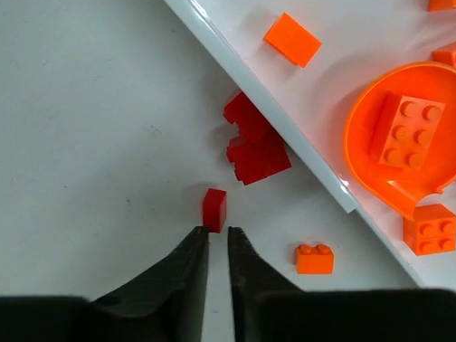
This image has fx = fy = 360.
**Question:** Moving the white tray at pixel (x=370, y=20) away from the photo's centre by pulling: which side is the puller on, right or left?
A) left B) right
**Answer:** B) right

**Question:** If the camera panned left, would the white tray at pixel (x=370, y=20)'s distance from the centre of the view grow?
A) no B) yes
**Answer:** B) yes

